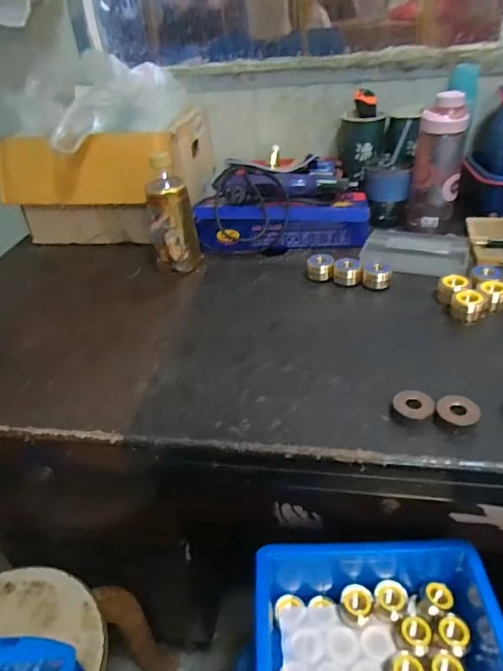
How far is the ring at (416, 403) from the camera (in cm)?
48.9
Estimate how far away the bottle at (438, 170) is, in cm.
78.3
